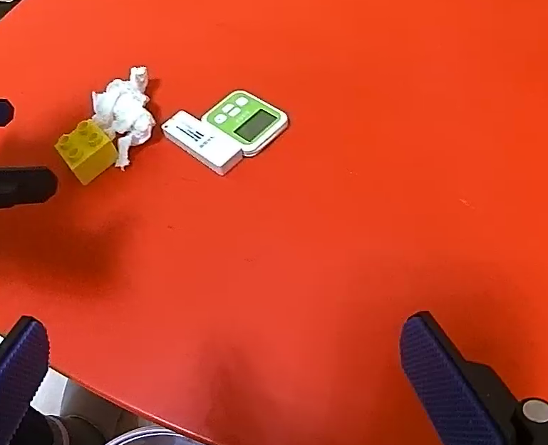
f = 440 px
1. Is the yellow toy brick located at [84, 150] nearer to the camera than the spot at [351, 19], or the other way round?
the yellow toy brick located at [84, 150]
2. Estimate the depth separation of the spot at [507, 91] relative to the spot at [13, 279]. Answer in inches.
1.7 inches
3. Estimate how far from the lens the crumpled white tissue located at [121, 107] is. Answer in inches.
10.9 inches
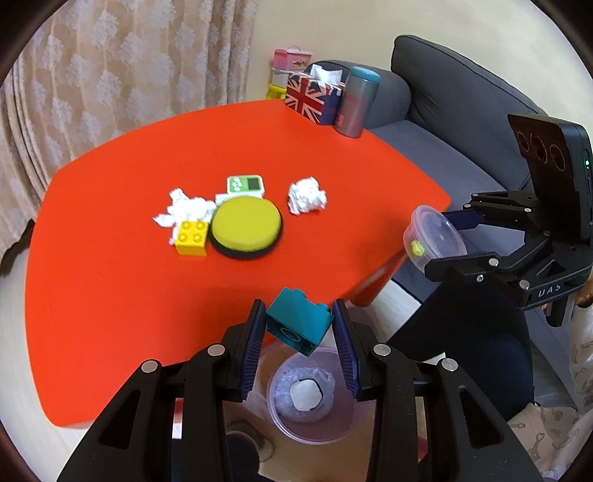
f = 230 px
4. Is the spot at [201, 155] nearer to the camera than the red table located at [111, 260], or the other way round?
the red table located at [111, 260]
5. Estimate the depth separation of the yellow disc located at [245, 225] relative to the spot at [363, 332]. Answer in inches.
5.1 inches
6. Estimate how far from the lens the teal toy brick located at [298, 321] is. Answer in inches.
4.3 inches
